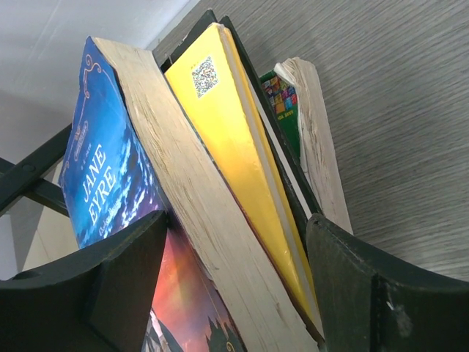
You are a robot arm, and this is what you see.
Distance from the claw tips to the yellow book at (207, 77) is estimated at 8.1 cm.
